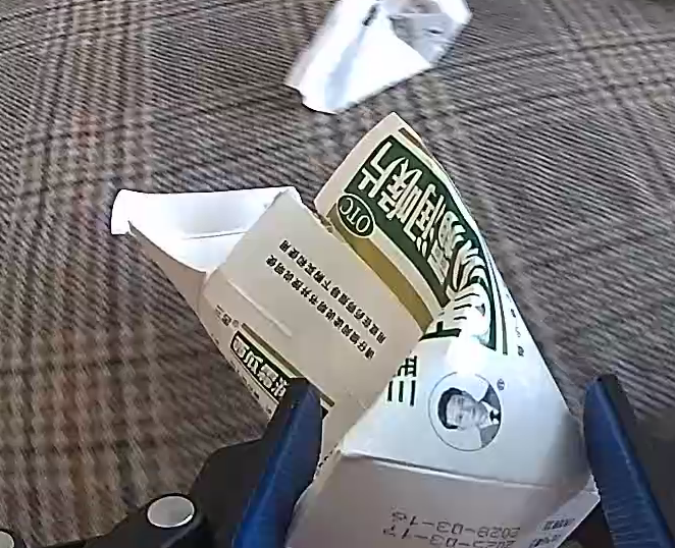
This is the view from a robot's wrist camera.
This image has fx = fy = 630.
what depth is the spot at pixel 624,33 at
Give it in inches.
10.7 in.
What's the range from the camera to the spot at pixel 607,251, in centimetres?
20.4 cm.
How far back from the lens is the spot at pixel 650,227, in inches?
8.2 in.
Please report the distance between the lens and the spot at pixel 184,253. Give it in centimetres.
14.1 cm.
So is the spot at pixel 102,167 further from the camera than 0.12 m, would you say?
Yes.
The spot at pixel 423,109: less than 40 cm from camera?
Yes.
